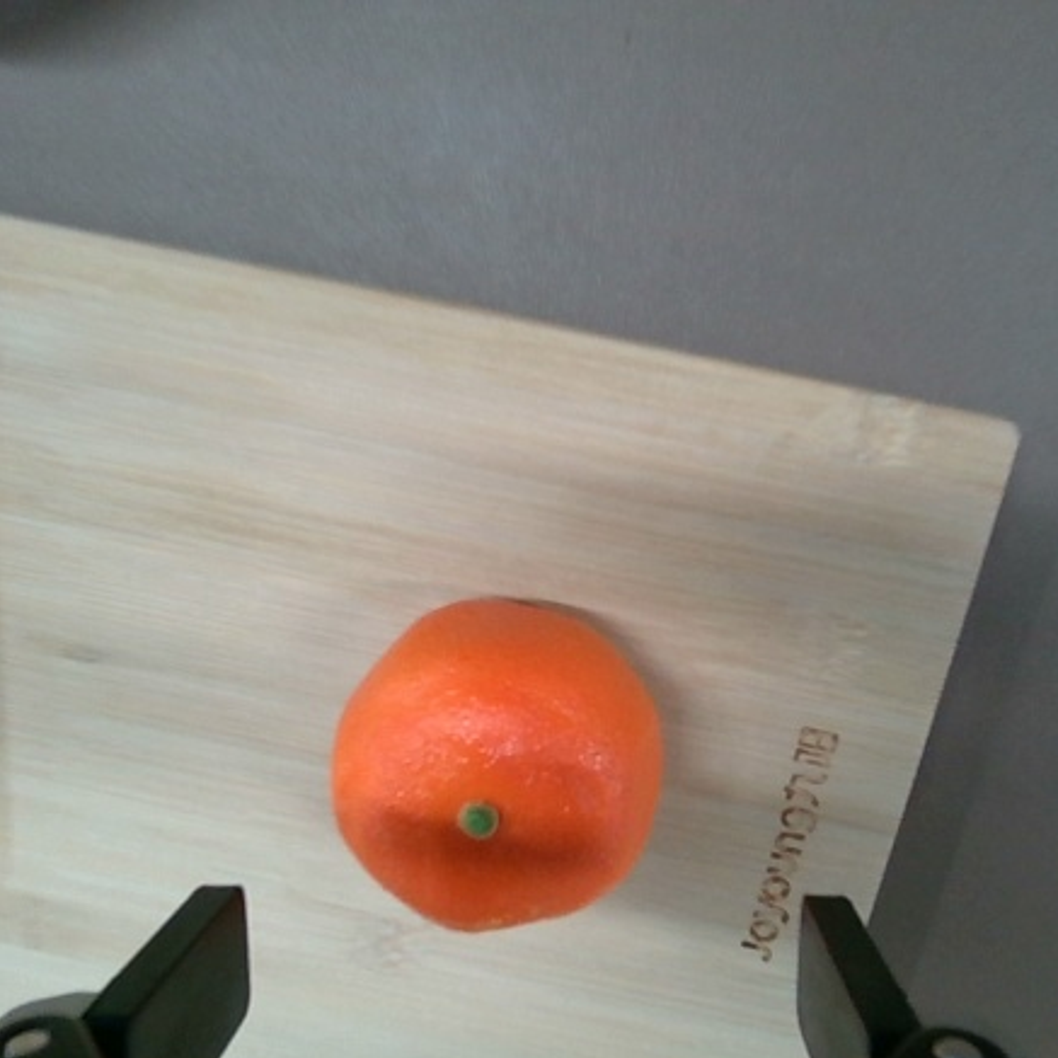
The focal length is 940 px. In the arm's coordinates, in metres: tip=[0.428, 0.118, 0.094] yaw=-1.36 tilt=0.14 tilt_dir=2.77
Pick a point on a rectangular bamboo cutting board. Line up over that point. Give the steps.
Rectangular bamboo cutting board: at (233, 470)
Spot straight below the gripper: (546, 858)
Error right in the picture ≈ -0.083 m
Error up in the picture ≈ 0.078 m
Picture right, in the arm's axes = (cos(yaw), sin(yaw)) = (cos(-1.36), sin(-1.36)) = (0.209, -0.978)
Picture up, in the arm's axes = (-sin(yaw), cos(yaw)) = (0.978, 0.209)
Move = error right × picture right + error up × picture up = -0.083 × (0.209, -0.978) + 0.078 × (0.978, 0.209) = (0.059, 0.097) m
New position = tip + move = (0.428, 0.118) + (0.059, 0.097) = (0.487, 0.215) m
Distance to move = √(0.059² + 0.097²) = 0.114 m
Lined up before moving (within 0.02 m)? 0.114 ≥ 0.02, so no
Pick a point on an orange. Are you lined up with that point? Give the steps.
Orange: at (497, 739)
Spot straight below the gripper: (546, 858)
Error right in the picture ≈ -0.010 m
Error up in the picture ≈ 0.027 m
Picture right, in the arm's axes = (cos(yaw), sin(yaw)) = (cos(-1.36), sin(-1.36)) = (0.209, -0.978)
Picture up, in the arm's axes = (-sin(yaw), cos(yaw)) = (0.978, 0.209)
Move = error right × picture right + error up × picture up = -0.010 × (0.209, -0.978) + 0.027 × (0.978, 0.209) = (0.024, 0.015) m
New position = tip + move = (0.428, 0.118) + (0.024, 0.015) = (0.452, 0.133) m
Distance to move = √(0.024² + 0.015²) = 0.028 m
Lined up (within 0.02 m)? 0.028 ≥ 0.02, so no
